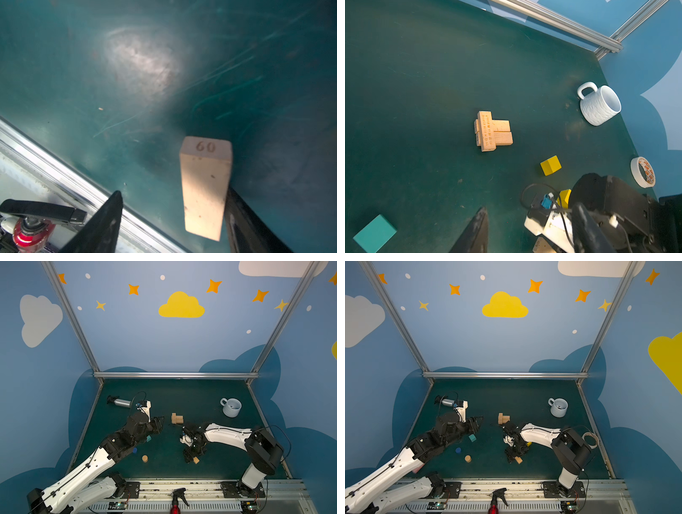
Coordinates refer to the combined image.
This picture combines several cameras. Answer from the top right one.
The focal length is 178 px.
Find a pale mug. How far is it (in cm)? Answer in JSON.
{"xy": [600, 105], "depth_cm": 53.0}
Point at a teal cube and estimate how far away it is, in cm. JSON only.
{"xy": [375, 232], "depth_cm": 21.5}
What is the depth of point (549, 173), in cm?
39.9
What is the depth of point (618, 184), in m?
0.182
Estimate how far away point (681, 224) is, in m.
0.168
